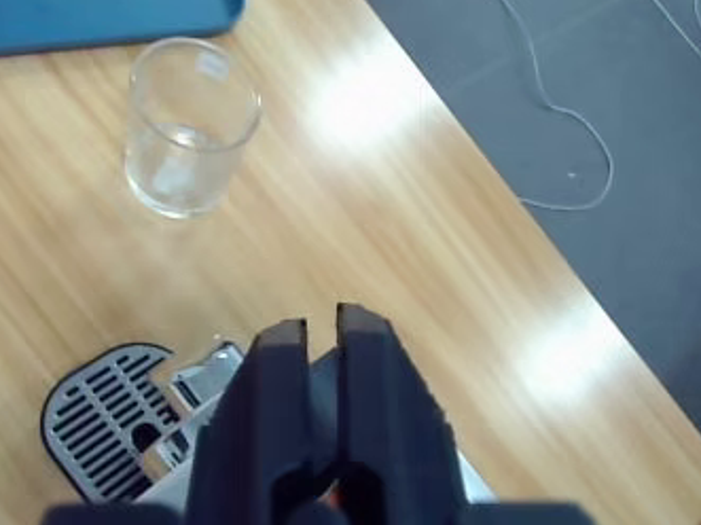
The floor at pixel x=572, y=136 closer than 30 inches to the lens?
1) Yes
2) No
2
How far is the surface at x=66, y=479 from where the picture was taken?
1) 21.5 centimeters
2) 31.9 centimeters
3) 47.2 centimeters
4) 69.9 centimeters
2
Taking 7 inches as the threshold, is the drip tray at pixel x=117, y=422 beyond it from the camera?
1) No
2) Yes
2
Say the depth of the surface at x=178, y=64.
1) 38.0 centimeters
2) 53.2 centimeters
1
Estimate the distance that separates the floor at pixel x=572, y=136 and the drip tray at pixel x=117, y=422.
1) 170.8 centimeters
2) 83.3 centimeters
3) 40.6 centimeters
1
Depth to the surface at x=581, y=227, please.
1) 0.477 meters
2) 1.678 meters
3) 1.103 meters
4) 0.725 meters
2
